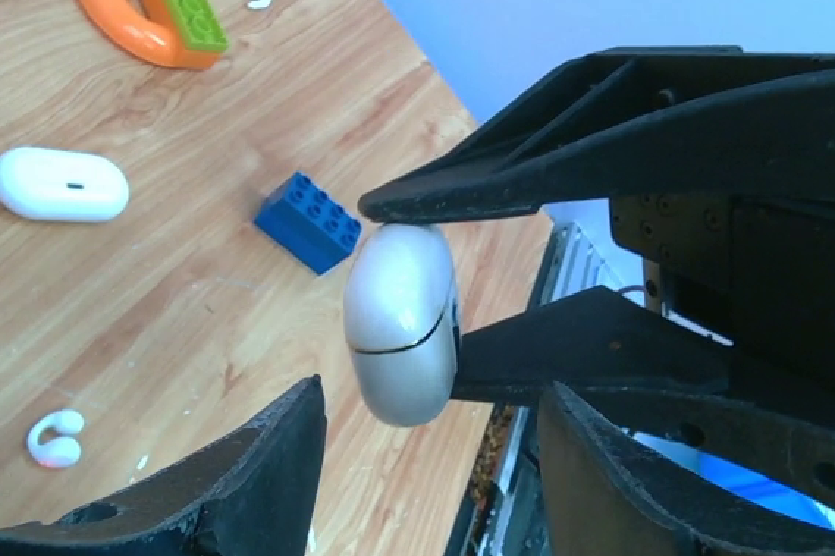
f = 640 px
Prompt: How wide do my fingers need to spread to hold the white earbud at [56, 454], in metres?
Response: Close to 0.021 metres.

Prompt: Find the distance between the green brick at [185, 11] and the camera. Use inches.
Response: It's roughly 17.4 inches from the lens.

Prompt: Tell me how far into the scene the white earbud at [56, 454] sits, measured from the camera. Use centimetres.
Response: Its depth is about 29.5 centimetres.

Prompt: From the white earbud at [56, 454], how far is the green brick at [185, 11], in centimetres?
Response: ~31.4 centimetres

